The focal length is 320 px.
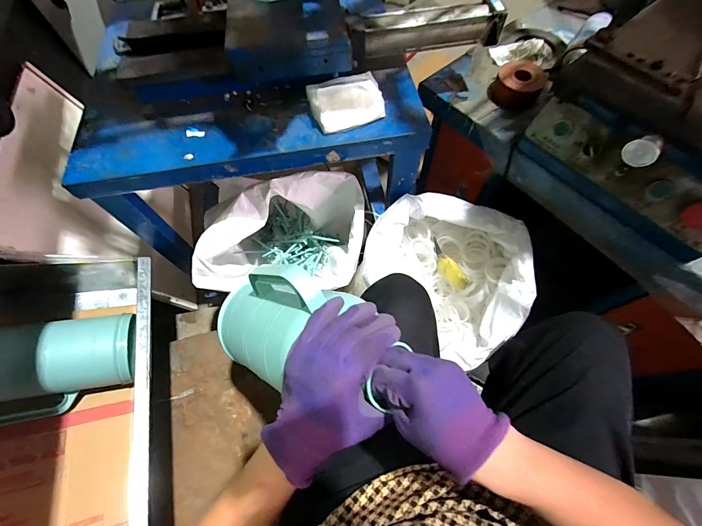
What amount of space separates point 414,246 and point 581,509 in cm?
56.2

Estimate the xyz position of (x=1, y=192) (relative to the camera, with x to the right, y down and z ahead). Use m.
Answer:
(-0.733, -0.148, 0.669)

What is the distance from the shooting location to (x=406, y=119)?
572 mm

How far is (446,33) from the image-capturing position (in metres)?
0.579

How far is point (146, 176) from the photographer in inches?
22.50

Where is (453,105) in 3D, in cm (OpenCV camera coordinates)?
(22.8, -35.0, 71.0)

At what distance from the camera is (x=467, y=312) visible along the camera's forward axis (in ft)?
2.397

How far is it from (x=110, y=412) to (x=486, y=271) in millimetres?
929

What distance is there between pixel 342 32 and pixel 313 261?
0.514 m

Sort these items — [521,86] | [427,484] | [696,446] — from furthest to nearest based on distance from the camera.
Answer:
[521,86]
[696,446]
[427,484]

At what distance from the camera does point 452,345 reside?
59.1cm

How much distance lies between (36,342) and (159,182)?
1.345 feet

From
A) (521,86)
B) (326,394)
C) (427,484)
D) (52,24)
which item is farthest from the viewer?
(52,24)

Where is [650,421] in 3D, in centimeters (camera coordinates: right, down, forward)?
(72.0, 38.0, 76.7)

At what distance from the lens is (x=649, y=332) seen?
67.7cm

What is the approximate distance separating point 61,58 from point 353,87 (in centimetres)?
113.9

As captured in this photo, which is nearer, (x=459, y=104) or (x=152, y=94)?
(x=152, y=94)

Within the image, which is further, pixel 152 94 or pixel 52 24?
pixel 52 24

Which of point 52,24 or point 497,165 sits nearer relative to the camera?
point 497,165

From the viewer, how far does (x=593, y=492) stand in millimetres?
280

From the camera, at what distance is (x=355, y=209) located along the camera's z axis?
763 mm

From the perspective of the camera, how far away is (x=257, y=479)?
0.289 metres

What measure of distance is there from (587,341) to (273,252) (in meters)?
0.676
